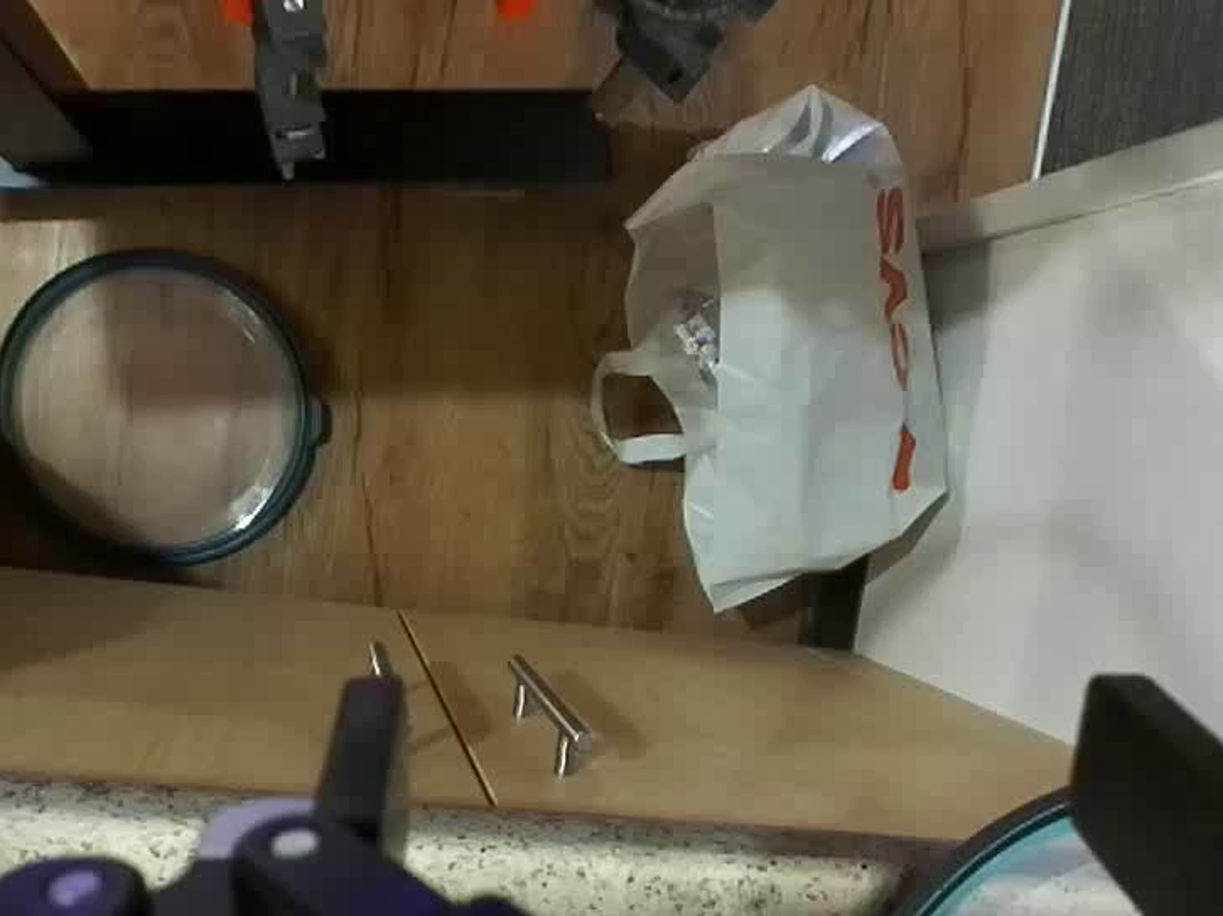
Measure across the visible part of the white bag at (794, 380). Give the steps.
Real span ≈ 37.4 cm
Endpoints: (683, 168), (880, 543)
Span in pixels = √((880 − 683)² + (543 − 168)²) = 424 px
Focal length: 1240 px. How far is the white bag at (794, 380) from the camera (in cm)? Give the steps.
Depth = focal length × real span / span in pixels = 1240 × 37.4 / 424 = 109.4 cm
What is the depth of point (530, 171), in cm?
119.5
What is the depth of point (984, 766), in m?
0.796
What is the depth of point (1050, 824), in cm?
44.9
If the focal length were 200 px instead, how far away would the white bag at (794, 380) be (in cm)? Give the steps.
Depth = focal length × real span / span in pixels = 200 × 37.4 / 424 = 17.6 cm
